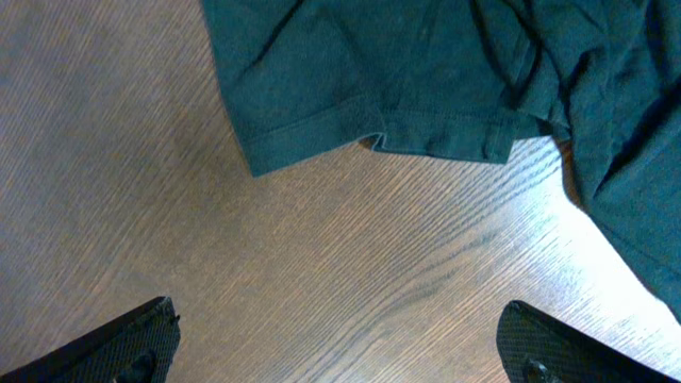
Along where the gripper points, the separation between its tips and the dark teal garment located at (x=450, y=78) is 13.3 cm.
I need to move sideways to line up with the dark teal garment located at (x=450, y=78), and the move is 6.4 cm right.
